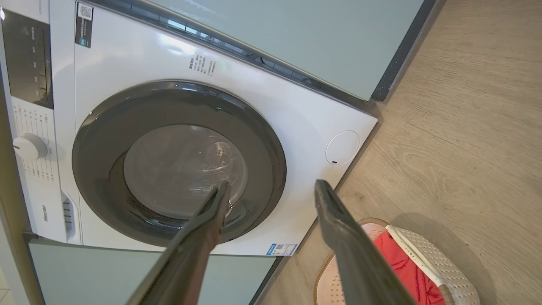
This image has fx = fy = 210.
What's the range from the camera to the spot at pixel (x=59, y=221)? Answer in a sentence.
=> The distance between the lens and the spot at pixel (x=59, y=221) is 52.8 cm.
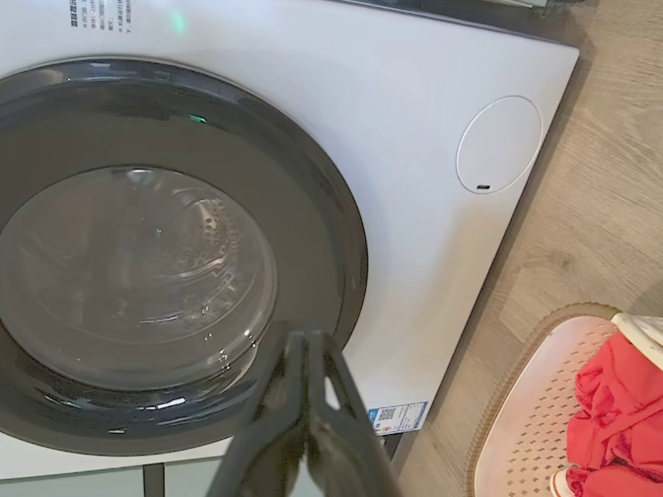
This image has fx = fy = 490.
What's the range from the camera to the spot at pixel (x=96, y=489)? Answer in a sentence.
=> The distance between the lens and the spot at pixel (x=96, y=489) is 67.2 cm.
